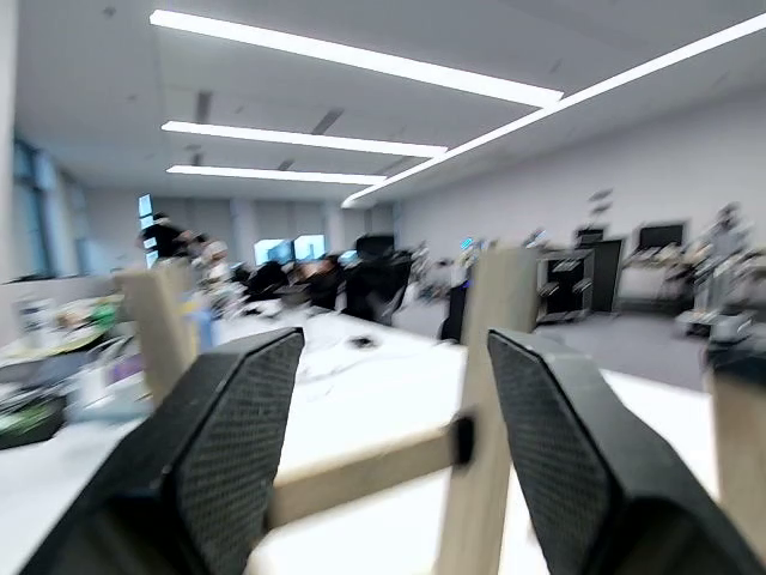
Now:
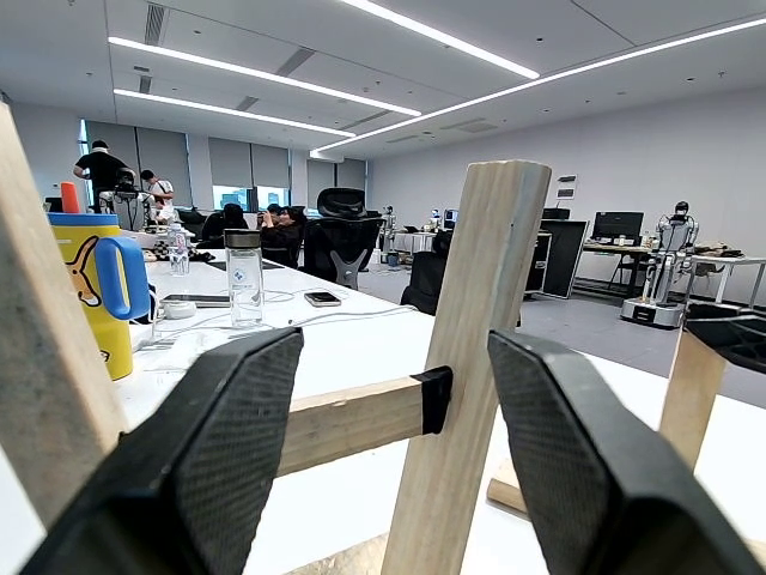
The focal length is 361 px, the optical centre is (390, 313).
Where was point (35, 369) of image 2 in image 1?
hidden
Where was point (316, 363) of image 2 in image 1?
[362, 408]
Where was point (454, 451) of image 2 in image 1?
[482, 487]
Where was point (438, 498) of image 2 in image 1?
[471, 530]
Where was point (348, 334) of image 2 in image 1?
[390, 377]
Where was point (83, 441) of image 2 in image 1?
hidden
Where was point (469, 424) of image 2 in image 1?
[491, 465]
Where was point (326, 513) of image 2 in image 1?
[380, 551]
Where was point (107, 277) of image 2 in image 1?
hidden
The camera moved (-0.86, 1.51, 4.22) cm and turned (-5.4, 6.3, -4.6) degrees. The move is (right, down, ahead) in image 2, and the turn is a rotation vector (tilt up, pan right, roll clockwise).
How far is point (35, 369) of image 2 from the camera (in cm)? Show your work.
Same point in image 1: hidden, so can't triangulate
Depth: about 8.2 cm
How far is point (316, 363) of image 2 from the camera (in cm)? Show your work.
Same point in image 1: (362, 408)
Lens distortion: small
Corrected for the turn = (362, 408) rotated by (5.4, -6.3, 4.6) degrees = (316, 369)
Parallax in y = 369 - 363 = 6 px, too small to triangulate
Depth: about 54.6 cm
